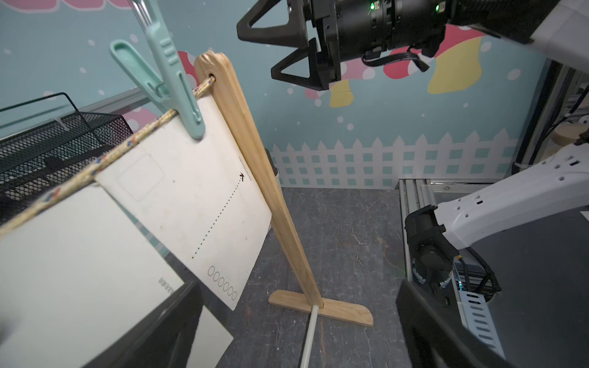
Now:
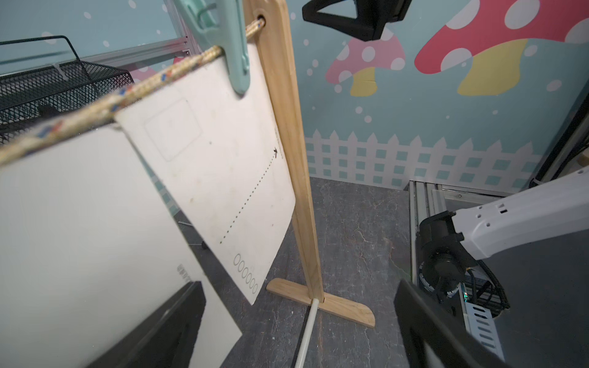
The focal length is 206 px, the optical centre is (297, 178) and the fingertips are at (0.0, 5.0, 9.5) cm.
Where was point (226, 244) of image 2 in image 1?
[199, 259]
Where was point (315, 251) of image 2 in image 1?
[302, 257]
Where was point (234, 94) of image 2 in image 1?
[192, 140]
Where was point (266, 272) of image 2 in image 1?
[245, 280]
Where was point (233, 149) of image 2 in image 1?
[196, 181]
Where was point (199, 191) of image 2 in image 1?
[167, 219]
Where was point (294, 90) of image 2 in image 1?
[250, 124]
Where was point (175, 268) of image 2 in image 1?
[157, 281]
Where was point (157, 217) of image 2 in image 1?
[136, 244]
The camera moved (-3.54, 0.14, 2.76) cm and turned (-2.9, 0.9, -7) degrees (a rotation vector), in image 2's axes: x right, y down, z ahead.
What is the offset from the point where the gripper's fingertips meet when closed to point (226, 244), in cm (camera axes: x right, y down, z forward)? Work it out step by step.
Match in image 1: (199, 259)
Lens distortion: small
Corrected for the turn = (199, 259) rotated by (2.9, -0.9, 7) degrees = (188, 235)
Shift in x = 188 - 226 = -38 px
Pixels from centre = 188 - 297 = -109 px
Depth = (focal length · move right - pixels from centre · move ahead) / shift = (206 · (-3.54) - (-109) · 2.76) / (-38) = (-729.24 - (-300.84)) / (-38) = -428.4 / (-38) = 11.3 cm
Right of the camera ≈ -3.9 cm
Down from the camera ≈ 3.4 cm
Offset = (right, down, depth) - fingertips = (-3.9, 3.4, 11.3) - (0.0, 5.0, 9.5) = (-3.9, -1.6, 1.8) cm
Between the fingers? no
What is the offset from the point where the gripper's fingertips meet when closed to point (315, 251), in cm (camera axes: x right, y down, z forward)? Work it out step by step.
Match in image 1: (302, 257)
Lens distortion: small
Corrected for the turn = (302, 257) rotated by (2.9, -0.9, 7) degrees = (290, 245)
Shift in x = 290 - 315 = -25 px
Pixels from centre = 290 - 297 = -7 px
Depth = (focal length · move right - pixels from centre · move ahead) / shift = (206 · (-3.54) - (-7) · 2.76) / (-25) = (-729.24 - (-19.32)) / (-25) = -709.92 / (-25) = 28.4 cm
Right of the camera ≈ 2.5 cm
Down from the camera ≈ 9.4 cm
Offset = (right, down, depth) - fingertips = (2.5, 9.4, 28.4) - (0.0, 5.0, 9.5) = (2.5, 4.4, 18.9) cm
Between the fingers? no
